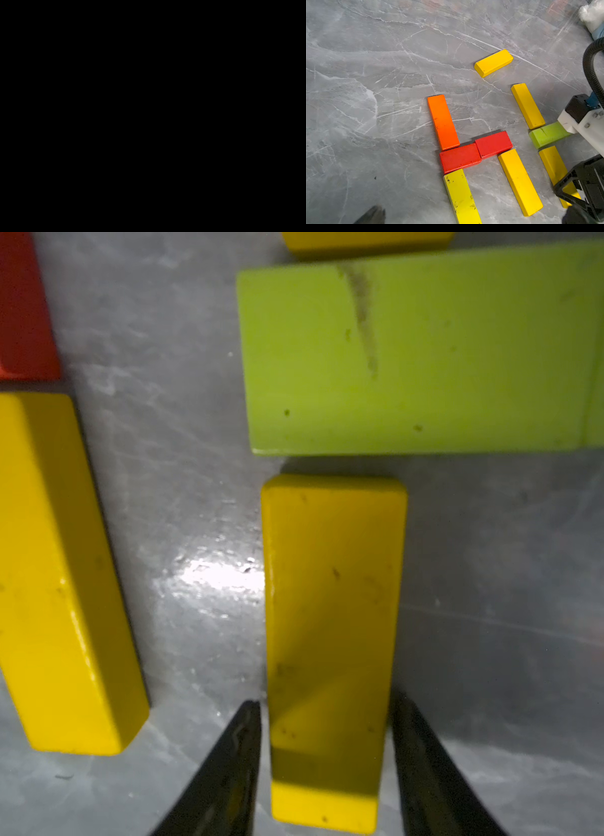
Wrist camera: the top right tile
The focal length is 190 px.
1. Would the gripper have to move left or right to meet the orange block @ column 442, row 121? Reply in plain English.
Left, no doubt.
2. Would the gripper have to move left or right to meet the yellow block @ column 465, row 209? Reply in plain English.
Left, no doubt.
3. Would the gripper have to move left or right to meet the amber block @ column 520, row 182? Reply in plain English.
Right, no doubt.
